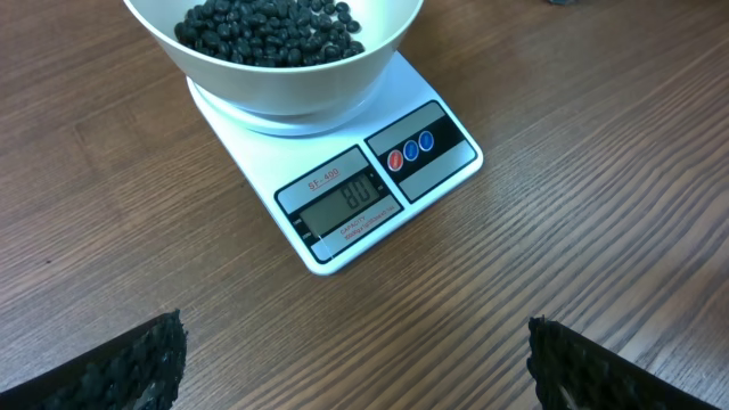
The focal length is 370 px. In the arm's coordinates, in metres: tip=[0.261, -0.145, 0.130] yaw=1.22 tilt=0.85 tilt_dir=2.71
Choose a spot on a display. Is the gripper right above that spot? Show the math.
Display: pixel (345, 203)
Where the gripper would land: (341, 349)
Offset right in the picture ~ -0.002 m
Offset up in the picture ~ 0.089 m
Picture right, in the arm's axes = (cos(yaw), sin(yaw)) = (cos(1.22), sin(1.22)) = (0.344, 0.939)
Picture up, in the arm's axes = (-sin(yaw), cos(yaw)) = (-0.939, 0.344)
Move = offset right * picture right + offset up * picture up = -0.002 * (0.344, 0.939) + 0.089 * (-0.939, 0.344) = (-0.084, 0.029) m
New position = tip + move = (0.261, -0.145) + (-0.084, 0.029) = (0.177, -0.116) m
Length of the move = sqrt((-0.084)**2 + 0.029**2) = 0.089 m
Lined up (within 0.02 m)? 0.089 >= 0.02, so no
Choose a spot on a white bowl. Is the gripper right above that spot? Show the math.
White bowl: pixel (275, 91)
Where the gripper would land: (341, 349)
Offset right in the picture ~ -0.041 m
Offset up in the picture ~ 0.119 m
Picture right, in the arm's axes = (cos(yaw), sin(yaw)) = (cos(1.22), sin(1.22)) = (0.344, 0.939)
Picture up, in the arm's axes = (-sin(yaw), cos(yaw)) = (-0.939, 0.344)
Move = offset right * picture right + offset up * picture up = -0.041 * (0.344, 0.939) + 0.119 * (-0.939, 0.344) = (-0.126, 0.002) m
New position = tip + move = (0.261, -0.145) + (-0.126, 0.002) = (0.135, -0.143) m
Length of the move = sqrt((-0.126)**2 + 0.002**2) = 0.126 m
Lined up (within 0.02 m)? 0.126 >= 0.02, so no
